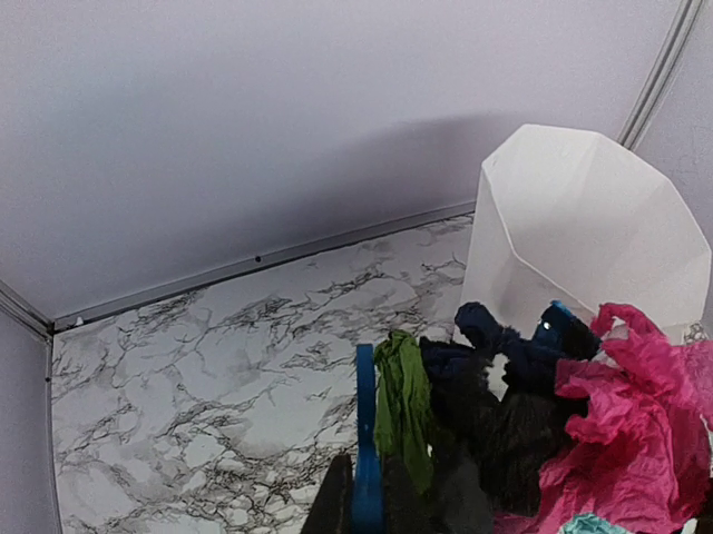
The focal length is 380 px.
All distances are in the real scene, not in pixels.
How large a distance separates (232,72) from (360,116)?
16.7 centimetres

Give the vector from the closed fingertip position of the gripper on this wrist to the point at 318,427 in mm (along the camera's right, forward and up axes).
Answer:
(-58, 347, -138)

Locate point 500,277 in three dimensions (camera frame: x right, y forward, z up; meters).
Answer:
(0.100, 0.262, -0.002)

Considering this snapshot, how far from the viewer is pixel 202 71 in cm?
32.1

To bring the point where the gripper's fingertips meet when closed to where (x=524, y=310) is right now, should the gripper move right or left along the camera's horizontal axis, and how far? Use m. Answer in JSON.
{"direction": "right", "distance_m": 0.115}

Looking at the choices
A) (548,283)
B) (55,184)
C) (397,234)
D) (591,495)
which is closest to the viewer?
(591,495)

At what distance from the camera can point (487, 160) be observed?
0.902 ft

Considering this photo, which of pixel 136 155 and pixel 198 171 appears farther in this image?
pixel 198 171

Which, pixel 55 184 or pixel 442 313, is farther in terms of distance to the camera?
pixel 442 313

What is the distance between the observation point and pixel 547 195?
37.2 cm

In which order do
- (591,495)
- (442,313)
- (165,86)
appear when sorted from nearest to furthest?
(591,495) < (165,86) < (442,313)

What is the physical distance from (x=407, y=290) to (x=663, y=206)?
36.0 centimetres

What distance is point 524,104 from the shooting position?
491 millimetres

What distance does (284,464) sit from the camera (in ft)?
1.36

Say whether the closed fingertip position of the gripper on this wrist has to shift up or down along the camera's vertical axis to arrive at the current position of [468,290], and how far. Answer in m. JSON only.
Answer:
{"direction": "up", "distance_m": 0.037}

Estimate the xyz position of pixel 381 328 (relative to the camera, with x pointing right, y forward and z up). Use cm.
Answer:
(2.5, 51.3, -7.5)

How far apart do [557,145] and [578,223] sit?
4.68 inches

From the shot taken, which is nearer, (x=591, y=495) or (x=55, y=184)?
(x=591, y=495)

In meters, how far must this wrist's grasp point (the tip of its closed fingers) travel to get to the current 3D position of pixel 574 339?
0.12

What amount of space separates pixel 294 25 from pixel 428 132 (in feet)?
0.80

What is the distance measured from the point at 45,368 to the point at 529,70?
36.21 inches

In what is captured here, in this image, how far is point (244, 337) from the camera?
505 mm

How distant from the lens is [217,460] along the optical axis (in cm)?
41.3

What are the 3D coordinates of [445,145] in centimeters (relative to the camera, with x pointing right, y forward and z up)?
(11.9, 51.9, 18.8)

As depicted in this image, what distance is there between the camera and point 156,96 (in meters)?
0.32

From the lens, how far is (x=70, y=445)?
1.316 feet

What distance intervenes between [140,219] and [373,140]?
333 mm
